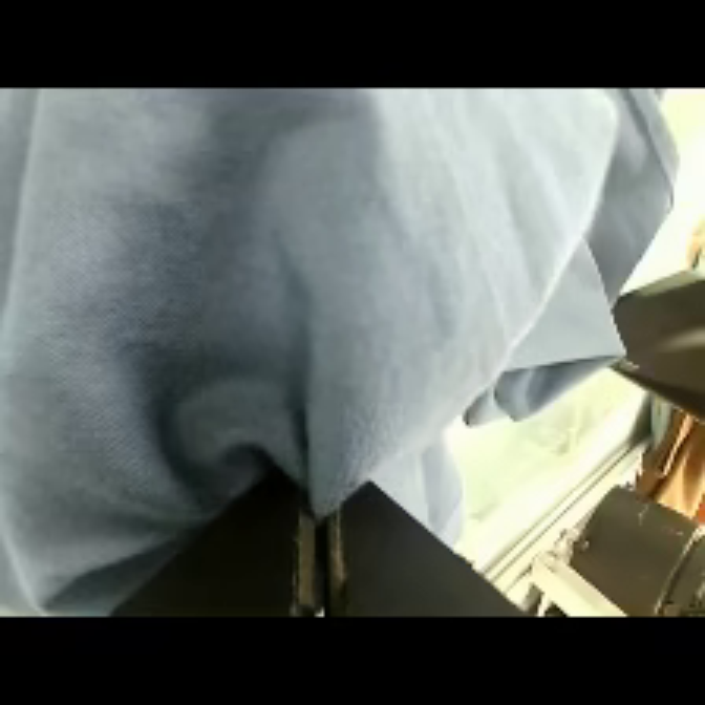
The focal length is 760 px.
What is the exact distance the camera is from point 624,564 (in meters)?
0.559

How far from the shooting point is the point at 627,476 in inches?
26.12

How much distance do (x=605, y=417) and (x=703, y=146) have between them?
20.5 centimetres

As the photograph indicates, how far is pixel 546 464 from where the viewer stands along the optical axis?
0.506 m

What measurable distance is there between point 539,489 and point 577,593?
0.266 feet

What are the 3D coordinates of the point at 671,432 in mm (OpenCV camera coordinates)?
(313, 62, 689)

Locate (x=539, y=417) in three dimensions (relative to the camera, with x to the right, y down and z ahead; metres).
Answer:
(0.130, 0.032, 0.467)

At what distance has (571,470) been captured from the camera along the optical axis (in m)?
0.554

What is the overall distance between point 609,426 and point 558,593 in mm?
142

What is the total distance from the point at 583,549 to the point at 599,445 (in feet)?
0.267

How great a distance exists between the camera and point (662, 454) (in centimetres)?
69.2

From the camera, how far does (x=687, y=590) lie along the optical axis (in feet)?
1.750

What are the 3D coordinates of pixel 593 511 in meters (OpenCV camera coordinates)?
(0.210, 0.117, 0.601)

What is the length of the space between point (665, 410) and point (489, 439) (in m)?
0.336

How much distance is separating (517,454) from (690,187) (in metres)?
0.234

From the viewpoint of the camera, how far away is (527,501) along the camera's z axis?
1.644ft

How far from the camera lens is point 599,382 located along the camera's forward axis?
537 mm

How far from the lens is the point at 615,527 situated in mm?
585
